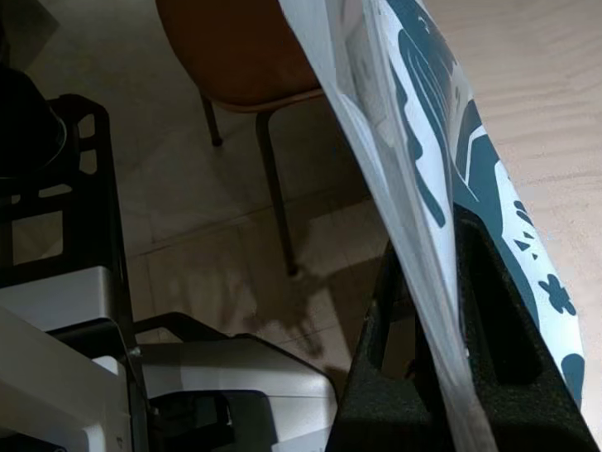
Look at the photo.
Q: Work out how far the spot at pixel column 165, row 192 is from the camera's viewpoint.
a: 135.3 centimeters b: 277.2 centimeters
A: a: 135.3 centimeters
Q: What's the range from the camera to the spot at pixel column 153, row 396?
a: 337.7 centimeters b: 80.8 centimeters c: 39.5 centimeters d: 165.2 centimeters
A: b: 80.8 centimeters
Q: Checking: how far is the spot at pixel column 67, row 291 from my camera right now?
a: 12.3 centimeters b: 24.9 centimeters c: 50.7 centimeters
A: c: 50.7 centimeters
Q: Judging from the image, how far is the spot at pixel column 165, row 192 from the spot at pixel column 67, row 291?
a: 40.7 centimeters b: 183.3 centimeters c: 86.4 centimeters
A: c: 86.4 centimeters
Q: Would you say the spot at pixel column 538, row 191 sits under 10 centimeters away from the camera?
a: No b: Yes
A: a: No
